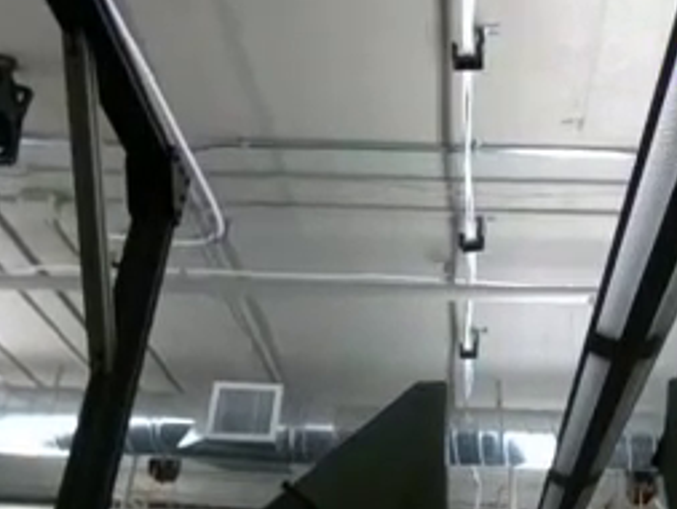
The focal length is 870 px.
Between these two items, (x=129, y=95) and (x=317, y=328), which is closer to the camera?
(x=129, y=95)

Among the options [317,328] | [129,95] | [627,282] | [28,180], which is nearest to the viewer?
[129,95]

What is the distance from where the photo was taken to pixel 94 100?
31.62 inches

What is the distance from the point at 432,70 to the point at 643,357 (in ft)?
3.465

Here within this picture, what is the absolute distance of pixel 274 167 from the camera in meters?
3.083

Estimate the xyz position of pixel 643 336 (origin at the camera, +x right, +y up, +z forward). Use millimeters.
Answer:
(802, -215, 2179)

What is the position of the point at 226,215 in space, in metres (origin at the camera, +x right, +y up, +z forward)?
(-0.408, 0.145, 3.363)

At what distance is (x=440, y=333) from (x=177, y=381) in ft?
4.820

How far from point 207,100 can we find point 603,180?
1.359 meters

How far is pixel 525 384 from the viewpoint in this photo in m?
4.290

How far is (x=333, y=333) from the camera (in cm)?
405.3

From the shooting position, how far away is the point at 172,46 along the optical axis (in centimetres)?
264.9

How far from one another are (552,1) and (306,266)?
164.6cm

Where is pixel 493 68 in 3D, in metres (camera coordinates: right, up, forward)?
(0.471, 0.560, 2.570)

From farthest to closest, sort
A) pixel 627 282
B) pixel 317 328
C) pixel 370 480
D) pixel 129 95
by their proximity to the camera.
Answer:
pixel 317 328 > pixel 627 282 > pixel 129 95 > pixel 370 480

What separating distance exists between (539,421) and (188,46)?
2796mm

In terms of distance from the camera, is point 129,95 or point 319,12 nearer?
point 129,95

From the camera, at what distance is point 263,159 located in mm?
3046

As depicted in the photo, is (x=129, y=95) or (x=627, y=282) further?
(x=627, y=282)

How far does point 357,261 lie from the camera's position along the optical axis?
353.8 cm

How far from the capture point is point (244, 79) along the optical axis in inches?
107.21

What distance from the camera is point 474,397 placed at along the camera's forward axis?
4.482 meters

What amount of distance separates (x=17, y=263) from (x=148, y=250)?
3051 millimetres
